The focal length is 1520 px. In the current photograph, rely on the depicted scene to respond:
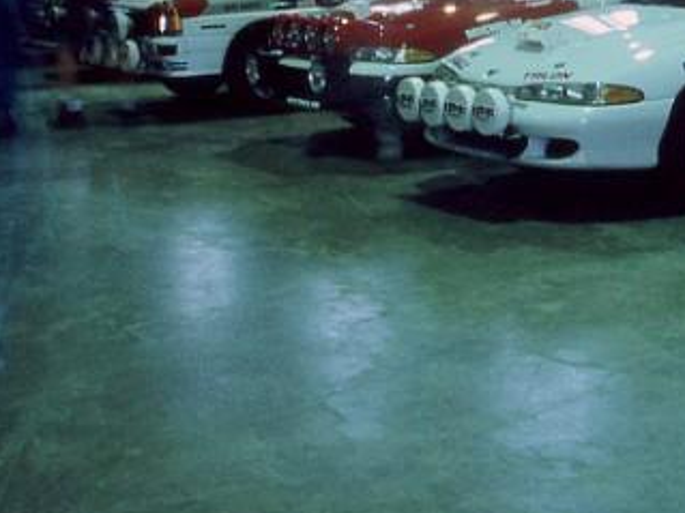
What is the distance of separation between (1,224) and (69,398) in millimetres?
3273

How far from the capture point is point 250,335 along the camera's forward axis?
6276 millimetres

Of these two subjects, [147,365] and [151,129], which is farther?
[151,129]

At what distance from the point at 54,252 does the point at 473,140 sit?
234 cm

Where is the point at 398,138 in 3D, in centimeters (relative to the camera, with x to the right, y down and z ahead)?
(41, -88, 1127)

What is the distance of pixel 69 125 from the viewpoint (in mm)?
12393

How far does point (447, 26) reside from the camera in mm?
10097

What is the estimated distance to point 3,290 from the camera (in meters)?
7.22

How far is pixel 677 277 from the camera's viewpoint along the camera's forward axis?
6935 millimetres

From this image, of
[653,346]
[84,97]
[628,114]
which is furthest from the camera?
[84,97]

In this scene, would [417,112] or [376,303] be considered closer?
[376,303]

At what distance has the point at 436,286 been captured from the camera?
6.96m

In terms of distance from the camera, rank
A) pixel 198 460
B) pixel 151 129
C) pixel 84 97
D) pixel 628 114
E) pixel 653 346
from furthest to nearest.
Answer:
pixel 84 97 > pixel 151 129 > pixel 628 114 > pixel 653 346 > pixel 198 460

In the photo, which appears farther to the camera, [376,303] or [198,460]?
[376,303]

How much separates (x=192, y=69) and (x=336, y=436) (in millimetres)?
7919

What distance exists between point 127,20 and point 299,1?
142 centimetres

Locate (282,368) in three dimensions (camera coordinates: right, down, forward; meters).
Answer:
(-0.22, 0.42, 5.84)

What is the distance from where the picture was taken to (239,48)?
1279 centimetres

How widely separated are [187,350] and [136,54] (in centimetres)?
697

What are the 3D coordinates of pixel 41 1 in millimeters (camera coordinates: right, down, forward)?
(-3057, -2618, 15793)

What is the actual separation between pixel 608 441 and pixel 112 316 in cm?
258

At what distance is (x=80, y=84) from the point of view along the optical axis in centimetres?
1556

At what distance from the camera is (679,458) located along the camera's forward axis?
15.5ft
